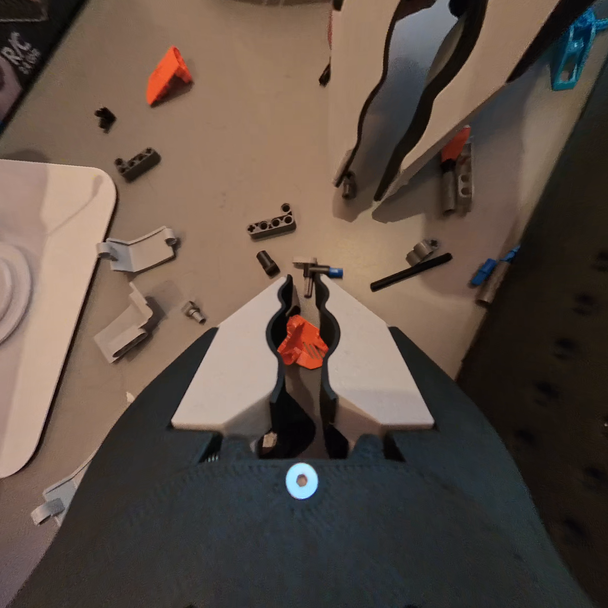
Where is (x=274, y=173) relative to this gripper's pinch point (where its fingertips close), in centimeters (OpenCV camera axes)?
(-2.0, -7.4, 2.3)

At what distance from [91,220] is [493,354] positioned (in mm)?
273

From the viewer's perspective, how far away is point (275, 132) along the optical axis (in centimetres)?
18.0

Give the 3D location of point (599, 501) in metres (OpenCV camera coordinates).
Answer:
(0.113, 0.075, 0.097)

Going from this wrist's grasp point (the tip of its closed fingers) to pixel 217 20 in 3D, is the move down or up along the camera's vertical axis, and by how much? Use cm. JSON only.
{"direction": "up", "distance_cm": 21.3}

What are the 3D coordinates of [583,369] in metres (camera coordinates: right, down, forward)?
(0.117, 0.027, 0.106)

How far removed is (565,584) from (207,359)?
0.087 meters

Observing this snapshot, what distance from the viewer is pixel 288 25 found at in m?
0.193

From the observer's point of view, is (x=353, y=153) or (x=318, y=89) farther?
(x=318, y=89)

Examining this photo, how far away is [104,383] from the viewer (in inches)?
6.70

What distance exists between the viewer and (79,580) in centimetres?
3.8

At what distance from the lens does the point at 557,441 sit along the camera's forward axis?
0.341ft

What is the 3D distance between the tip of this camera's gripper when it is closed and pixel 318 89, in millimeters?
138

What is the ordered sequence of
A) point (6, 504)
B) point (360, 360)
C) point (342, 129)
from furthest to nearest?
point (6, 504) → point (342, 129) → point (360, 360)

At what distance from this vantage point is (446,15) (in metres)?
0.171

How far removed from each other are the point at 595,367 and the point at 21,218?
0.370m

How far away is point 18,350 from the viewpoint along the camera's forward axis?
0.182 m

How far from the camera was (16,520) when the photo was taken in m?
0.165

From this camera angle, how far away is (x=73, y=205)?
0.642ft

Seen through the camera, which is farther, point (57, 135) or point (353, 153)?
point (57, 135)

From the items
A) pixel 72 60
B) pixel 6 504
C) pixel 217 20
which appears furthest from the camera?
pixel 72 60

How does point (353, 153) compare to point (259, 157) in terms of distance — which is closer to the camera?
point (353, 153)

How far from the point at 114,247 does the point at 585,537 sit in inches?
10.93

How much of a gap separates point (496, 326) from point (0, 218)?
0.358 metres

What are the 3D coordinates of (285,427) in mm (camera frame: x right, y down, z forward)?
(-11, 71, 146)

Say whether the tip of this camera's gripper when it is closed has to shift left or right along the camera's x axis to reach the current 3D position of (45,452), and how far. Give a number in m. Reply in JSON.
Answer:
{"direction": "left", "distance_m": 0.171}

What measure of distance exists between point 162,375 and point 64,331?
0.531 feet
